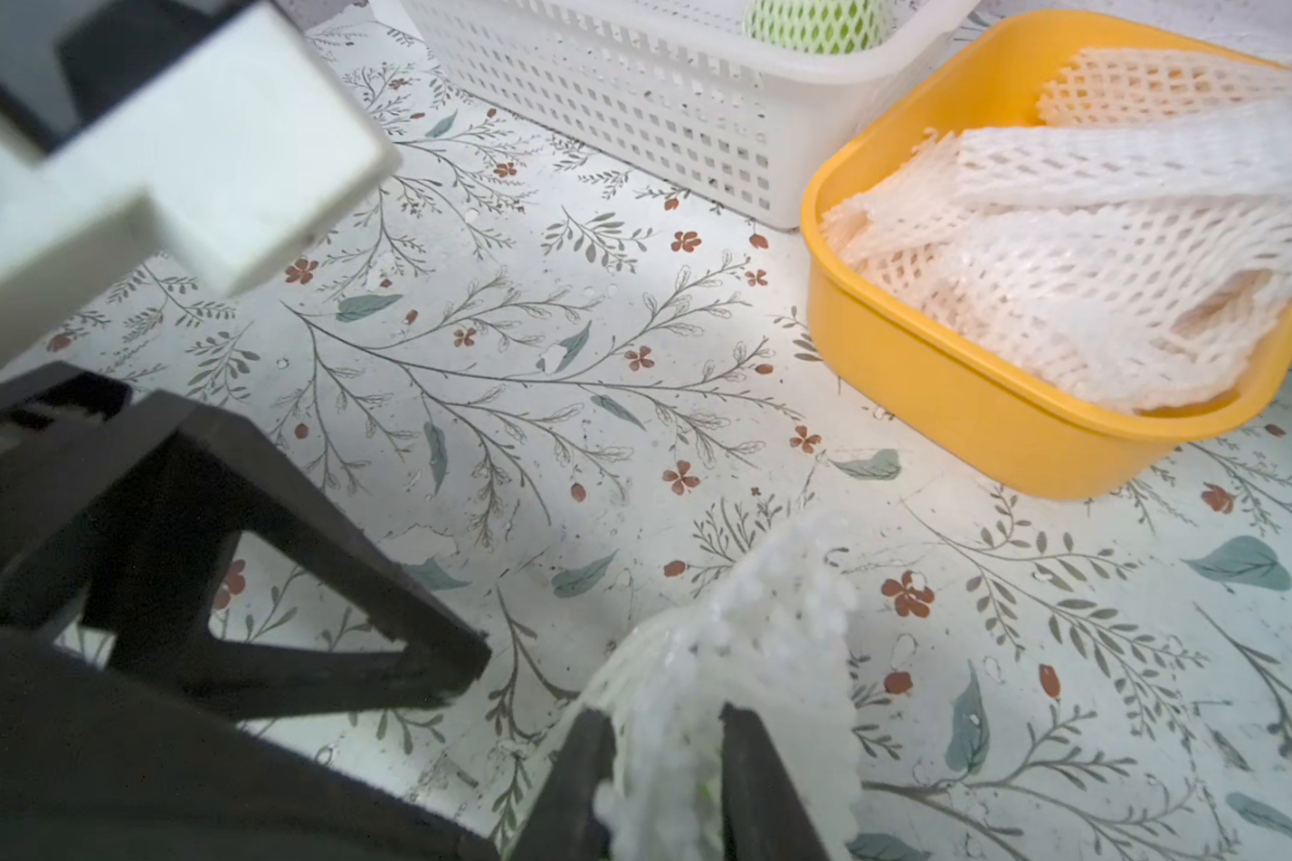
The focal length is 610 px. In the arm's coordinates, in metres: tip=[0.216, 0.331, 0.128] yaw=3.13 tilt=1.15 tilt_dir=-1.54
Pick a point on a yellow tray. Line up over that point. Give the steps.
Yellow tray: pixel (1064, 449)
Spot straight below the gripper: (671, 748)
Error right in the image ≈ 0.123 m
Error up in the image ≈ 0.095 m
Image right, in the arm's axes = (cos(yaw), sin(yaw)) = (cos(3.13), sin(3.13)) = (-1.000, 0.012)
Image up, in the arm's axes = (-sin(yaw), cos(yaw)) = (-0.012, -1.000)
Move = error right × image right + error up × image up = 0.123 × (-1.000, 0.012) + 0.095 × (-0.012, -1.000) = (-0.124, -0.094) m
Goal = tip + move = (0.216, 0.331) + (-0.124, -0.094) = (0.092, 0.237) m
Length of the move = √((-0.124)² + (-0.094)²) = 0.156 m
Lined up before moving (within 0.02 m)? 0.156 ≥ 0.02, so no
